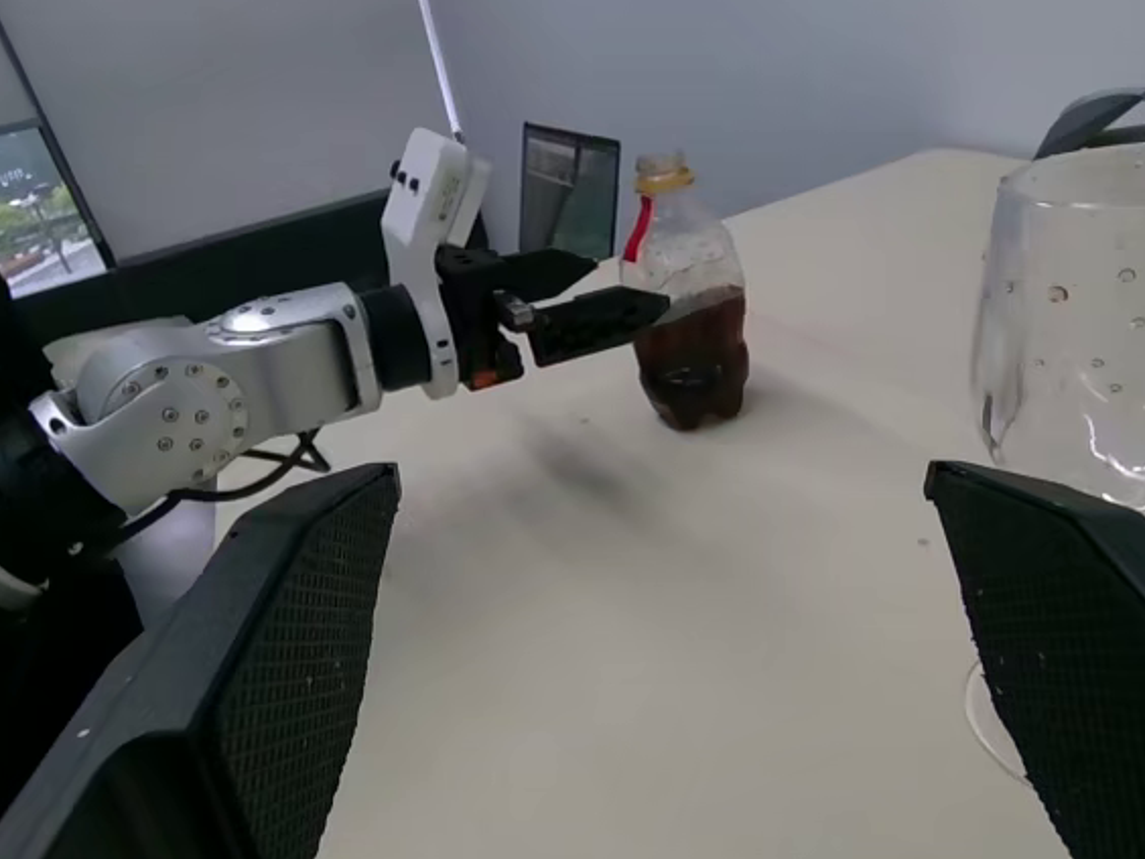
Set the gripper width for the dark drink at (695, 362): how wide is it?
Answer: 6.1 cm.
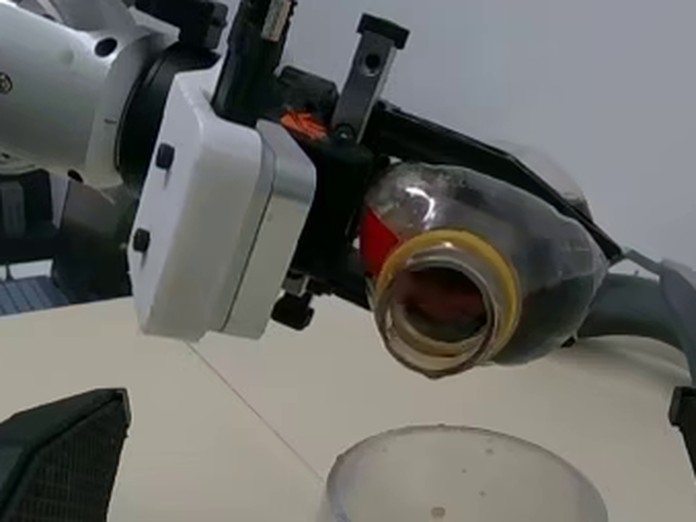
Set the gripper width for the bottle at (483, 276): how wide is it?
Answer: 5.5 cm.
